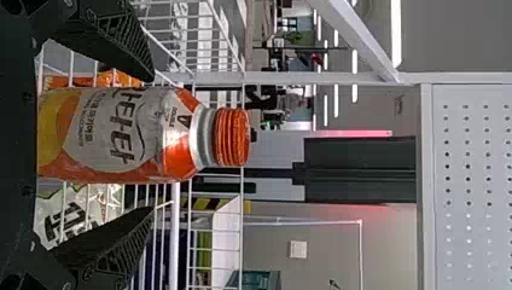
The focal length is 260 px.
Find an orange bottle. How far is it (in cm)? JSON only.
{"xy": [132, 135], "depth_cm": 14.3}
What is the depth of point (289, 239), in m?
1.97
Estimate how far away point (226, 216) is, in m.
1.20
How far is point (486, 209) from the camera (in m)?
0.34
